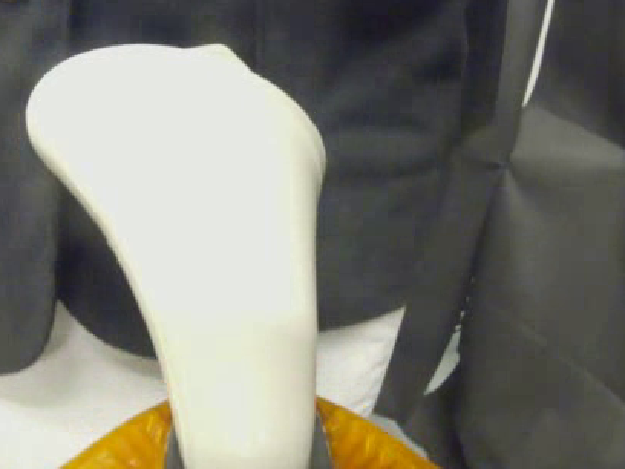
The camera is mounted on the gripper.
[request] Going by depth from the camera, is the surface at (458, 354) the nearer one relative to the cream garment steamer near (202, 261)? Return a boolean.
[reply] False
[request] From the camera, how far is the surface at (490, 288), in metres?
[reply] 0.879 metres.
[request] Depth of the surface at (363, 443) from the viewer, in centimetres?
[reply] 11.6 centimetres.
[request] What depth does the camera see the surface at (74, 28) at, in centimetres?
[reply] 14.6 centimetres.
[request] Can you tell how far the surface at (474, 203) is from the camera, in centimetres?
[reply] 82.0 centimetres.
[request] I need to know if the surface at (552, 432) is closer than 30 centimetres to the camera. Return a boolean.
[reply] False
